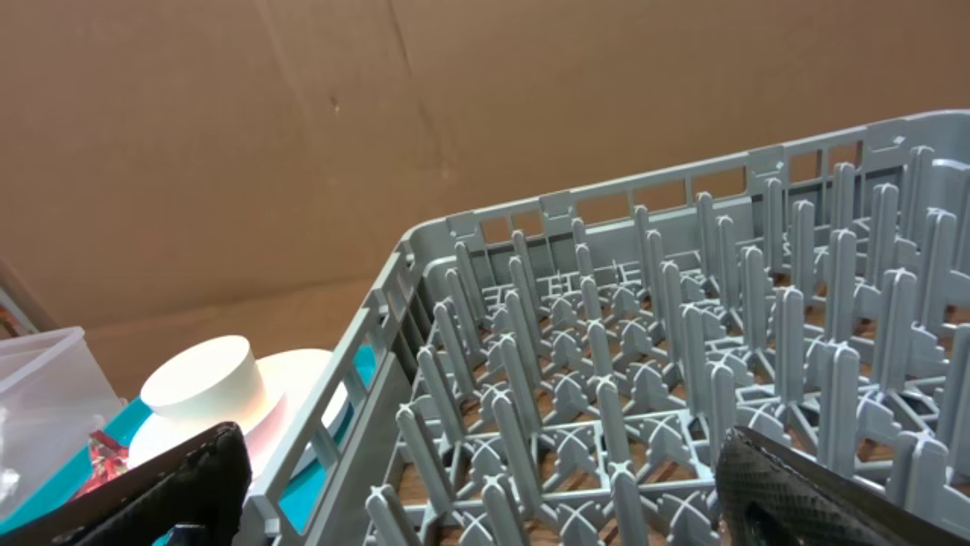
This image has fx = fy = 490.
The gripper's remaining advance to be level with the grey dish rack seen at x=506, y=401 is 12.5 cm.
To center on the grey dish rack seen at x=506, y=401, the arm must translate right.
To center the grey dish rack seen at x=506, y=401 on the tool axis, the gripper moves 1.2 cm to the right and 9.0 cm down.
